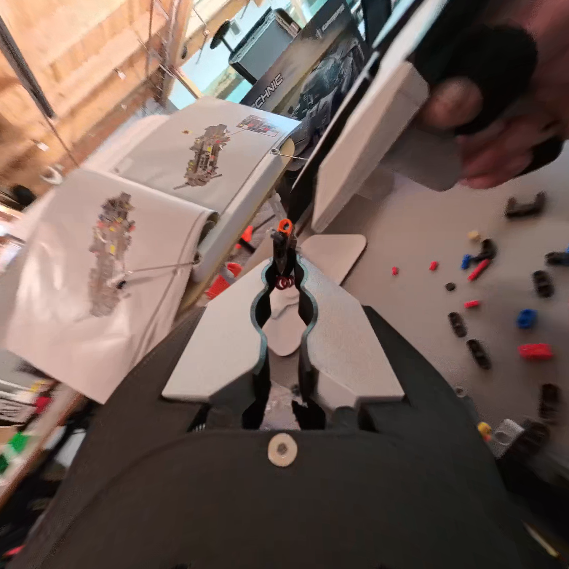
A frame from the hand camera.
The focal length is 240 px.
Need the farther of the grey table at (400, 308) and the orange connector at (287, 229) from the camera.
The grey table
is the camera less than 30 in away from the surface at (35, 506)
Nope
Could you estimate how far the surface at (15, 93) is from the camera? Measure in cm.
Approximately 347.5 cm
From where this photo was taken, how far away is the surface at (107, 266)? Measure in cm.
Approximately 25.8 cm
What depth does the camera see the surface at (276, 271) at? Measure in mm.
Approximately 128 mm
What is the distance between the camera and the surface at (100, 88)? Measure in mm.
Approximately 4956 mm
